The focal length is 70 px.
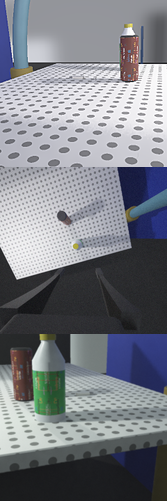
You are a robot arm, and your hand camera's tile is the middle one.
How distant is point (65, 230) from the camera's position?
51.3cm

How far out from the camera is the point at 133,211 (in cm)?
43.1

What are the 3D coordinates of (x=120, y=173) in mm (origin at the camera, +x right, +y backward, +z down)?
(424, -806, -889)

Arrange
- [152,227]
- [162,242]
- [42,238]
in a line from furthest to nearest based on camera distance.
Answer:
[162,242] → [152,227] → [42,238]

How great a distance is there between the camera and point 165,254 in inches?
46.29

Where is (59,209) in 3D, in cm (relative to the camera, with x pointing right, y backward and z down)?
(-17.1, -48.8, -28.9)

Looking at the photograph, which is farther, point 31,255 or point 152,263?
point 152,263

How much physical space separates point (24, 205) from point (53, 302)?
163.8 cm

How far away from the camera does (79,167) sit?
0.442m

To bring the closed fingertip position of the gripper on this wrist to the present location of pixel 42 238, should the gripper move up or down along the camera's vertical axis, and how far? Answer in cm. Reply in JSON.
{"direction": "up", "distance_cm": 13.0}

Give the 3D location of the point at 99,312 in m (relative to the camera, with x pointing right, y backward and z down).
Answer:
(0.337, -1.411, 1.258)

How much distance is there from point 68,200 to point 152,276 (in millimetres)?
1747

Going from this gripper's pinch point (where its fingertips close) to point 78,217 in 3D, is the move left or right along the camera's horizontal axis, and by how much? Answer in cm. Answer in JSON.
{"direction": "left", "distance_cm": 2.6}

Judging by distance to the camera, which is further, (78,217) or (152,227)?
(152,227)

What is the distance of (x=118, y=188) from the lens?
458mm

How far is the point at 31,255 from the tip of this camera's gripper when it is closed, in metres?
0.579

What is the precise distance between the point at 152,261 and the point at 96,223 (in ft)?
4.476

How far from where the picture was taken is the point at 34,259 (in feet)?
1.830

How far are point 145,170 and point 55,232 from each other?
0.847m

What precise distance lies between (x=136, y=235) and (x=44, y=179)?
39.47 inches

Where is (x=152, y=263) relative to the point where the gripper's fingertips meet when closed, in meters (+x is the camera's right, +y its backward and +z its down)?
(1.208, -1.067, 0.182)

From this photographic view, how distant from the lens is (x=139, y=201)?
663 mm

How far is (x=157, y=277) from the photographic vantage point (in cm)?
125.2

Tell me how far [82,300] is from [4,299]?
5.180 ft

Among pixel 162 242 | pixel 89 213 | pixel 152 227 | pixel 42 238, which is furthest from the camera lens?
pixel 162 242

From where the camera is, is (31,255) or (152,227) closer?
(31,255)

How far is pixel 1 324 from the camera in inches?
59.76
